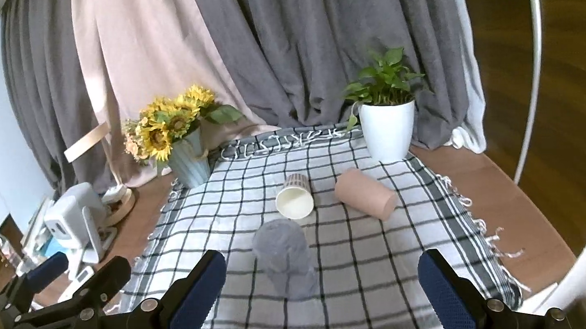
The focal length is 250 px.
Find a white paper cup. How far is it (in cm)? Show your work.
Pixel: (293, 200)
Opposite edges: (275, 201), (310, 193)
Apparent span = sqrt((310 - 275)^2 + (201 - 193)^2) = 36 px
Physical span ≈ 6.9 cm
Depth = focal length * physical span / apparent span = 250 * 6.9 / 36 = 47.9 cm
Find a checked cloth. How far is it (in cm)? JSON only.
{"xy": [369, 316], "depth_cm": 30.5}
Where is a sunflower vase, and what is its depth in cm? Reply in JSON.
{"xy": [189, 163], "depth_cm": 62.0}
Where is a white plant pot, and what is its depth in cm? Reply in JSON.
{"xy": [387, 126], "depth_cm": 54.7}
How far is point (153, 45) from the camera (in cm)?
53.5
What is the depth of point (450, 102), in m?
0.558
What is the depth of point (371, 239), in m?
0.424
